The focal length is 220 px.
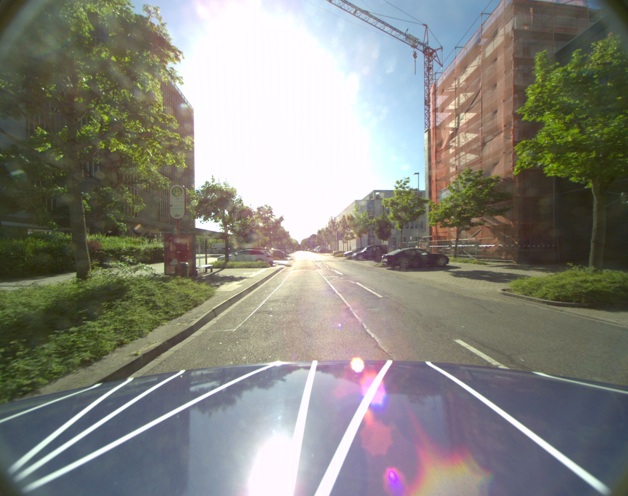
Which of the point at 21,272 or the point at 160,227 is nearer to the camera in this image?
the point at 21,272

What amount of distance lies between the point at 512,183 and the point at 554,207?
354cm

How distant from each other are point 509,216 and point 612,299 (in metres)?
15.5

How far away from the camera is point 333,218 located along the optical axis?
2018 inches

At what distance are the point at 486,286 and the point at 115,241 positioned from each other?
82.6ft

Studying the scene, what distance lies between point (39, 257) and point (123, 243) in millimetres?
7612

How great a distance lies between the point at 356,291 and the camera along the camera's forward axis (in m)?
8.28

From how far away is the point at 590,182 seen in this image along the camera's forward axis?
19.6ft

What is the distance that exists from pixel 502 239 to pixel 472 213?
112 inches

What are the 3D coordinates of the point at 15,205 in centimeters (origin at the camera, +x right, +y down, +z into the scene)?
(-2165, -323, 1592)

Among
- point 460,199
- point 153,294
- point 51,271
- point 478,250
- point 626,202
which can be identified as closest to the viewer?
point 153,294

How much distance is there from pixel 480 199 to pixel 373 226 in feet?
37.4

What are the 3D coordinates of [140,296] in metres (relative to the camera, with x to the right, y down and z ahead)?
(-3.83, 1.00, 4.83)

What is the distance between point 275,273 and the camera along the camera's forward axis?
1394 centimetres

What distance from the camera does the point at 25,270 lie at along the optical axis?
10348 mm

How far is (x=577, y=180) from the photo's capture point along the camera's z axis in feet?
19.6

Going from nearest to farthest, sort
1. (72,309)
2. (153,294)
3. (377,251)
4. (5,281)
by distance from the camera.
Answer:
1. (72,309)
2. (153,294)
3. (5,281)
4. (377,251)

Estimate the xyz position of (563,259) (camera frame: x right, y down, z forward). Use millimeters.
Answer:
(19603, 698, 17406)

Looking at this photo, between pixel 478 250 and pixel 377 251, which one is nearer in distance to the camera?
pixel 478 250

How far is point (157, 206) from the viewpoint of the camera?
32.7 meters

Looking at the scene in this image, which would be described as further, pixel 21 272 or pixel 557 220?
pixel 557 220

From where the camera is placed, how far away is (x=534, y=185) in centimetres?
1611

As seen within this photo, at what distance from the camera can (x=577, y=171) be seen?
5778 mm
